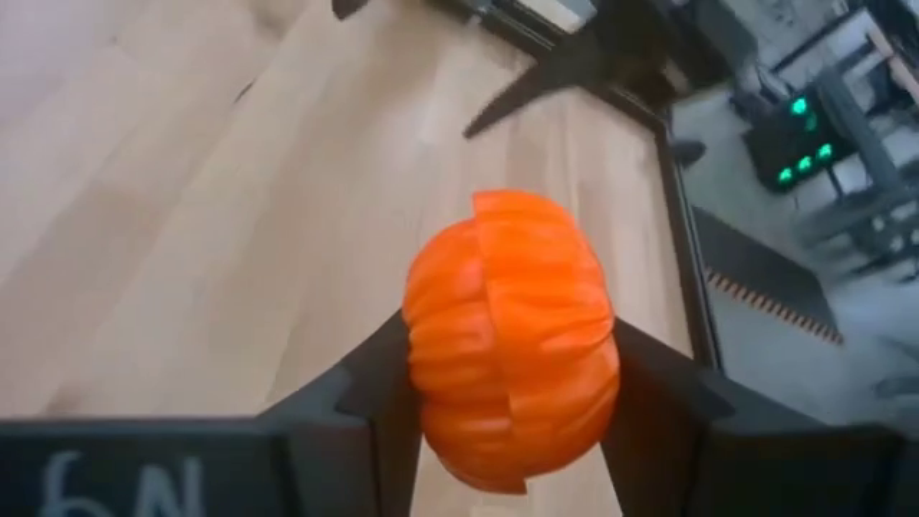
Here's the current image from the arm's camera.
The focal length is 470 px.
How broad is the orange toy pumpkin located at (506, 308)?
3.6 cm

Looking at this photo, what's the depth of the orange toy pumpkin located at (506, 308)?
8.2 cm

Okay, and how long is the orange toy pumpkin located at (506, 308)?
5.6 cm

